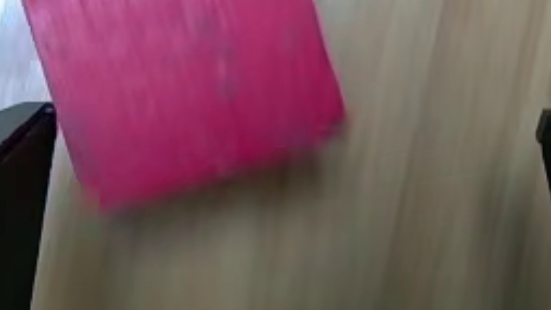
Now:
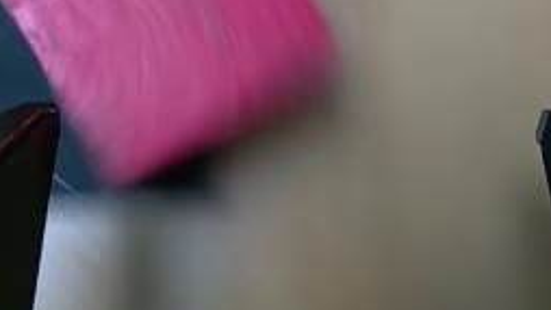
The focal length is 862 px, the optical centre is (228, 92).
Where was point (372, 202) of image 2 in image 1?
out of view
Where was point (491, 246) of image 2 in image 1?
out of view
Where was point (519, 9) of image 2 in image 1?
out of view
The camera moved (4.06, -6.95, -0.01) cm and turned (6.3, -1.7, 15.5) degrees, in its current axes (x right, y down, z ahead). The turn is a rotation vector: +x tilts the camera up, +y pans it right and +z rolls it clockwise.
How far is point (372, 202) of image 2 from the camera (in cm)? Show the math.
In image 1: out of view, so can't triangulate
Depth ≈ 16.4 cm
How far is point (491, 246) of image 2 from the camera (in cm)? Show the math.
In image 1: out of view, so can't triangulate
Depth ≈ 16.3 cm
